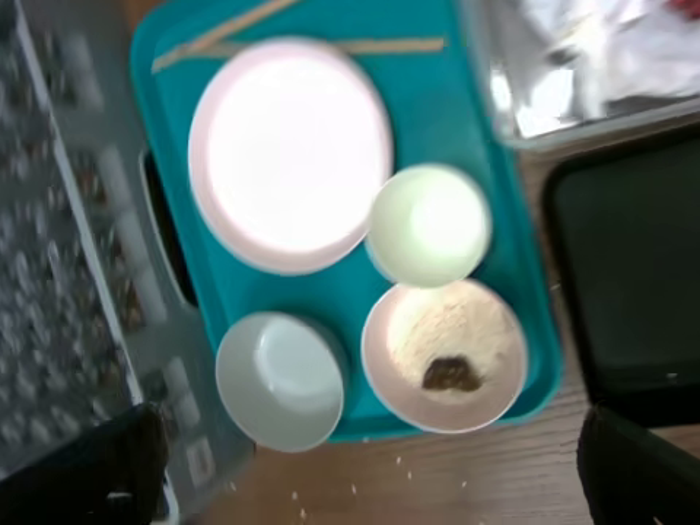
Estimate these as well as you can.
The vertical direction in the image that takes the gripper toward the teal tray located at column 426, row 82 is up.
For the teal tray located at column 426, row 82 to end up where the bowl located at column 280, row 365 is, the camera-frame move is 12.5 cm left, 23.2 cm down and 8.0 cm forward.
